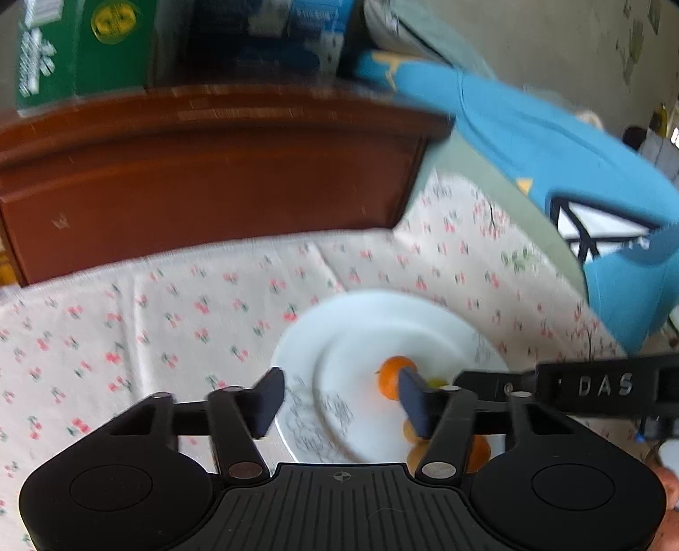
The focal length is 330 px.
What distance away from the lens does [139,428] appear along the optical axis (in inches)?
2.71

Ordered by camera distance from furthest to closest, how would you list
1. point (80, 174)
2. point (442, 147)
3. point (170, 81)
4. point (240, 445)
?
1. point (442, 147)
2. point (170, 81)
3. point (80, 174)
4. point (240, 445)

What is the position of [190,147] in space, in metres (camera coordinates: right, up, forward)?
(-0.120, 0.104, 0.234)

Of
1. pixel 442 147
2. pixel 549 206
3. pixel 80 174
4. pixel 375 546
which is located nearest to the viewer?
pixel 375 546

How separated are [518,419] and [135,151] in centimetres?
28.2

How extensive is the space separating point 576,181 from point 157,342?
1.234 ft

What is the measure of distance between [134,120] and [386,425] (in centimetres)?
28.3

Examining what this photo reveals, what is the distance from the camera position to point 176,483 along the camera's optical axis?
5.1 cm

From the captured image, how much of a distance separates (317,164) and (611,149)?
27.8cm

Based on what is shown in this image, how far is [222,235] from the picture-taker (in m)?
0.310

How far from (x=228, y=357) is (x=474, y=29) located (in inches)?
37.97

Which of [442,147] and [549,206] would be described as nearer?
[549,206]

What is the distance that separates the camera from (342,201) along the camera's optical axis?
0.358 meters

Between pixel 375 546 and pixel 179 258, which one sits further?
pixel 179 258

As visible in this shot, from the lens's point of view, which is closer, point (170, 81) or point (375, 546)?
point (375, 546)

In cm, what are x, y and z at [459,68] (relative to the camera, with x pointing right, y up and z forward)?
(15.7, 27.8, 35.6)

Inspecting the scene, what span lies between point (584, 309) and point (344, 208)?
271 millimetres

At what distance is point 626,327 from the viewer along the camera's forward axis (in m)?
0.201

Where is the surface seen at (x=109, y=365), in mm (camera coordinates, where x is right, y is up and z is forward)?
(-173, -65, 198)

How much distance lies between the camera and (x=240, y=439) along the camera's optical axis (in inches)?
2.72

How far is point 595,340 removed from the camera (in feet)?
0.743

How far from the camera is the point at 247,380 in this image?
223mm

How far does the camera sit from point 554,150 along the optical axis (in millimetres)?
241
